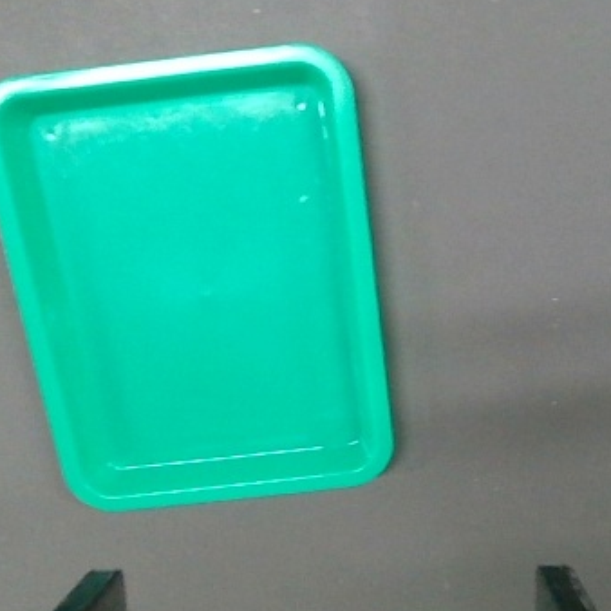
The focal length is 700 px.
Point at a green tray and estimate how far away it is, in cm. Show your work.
Pixel: (181, 210)
Edge pixels: (160, 62), (211, 500)
Apparent size = √((211 - 160)² + (500 - 62)²) = 441 px
Physical size ≈ 33.0 cm
Distance = focal length × physical size / apparent size = 700 × 33.0 / 441 = 52.4 cm
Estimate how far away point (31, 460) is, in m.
0.581
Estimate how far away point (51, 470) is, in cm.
58.4
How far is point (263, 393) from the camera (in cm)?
56.6
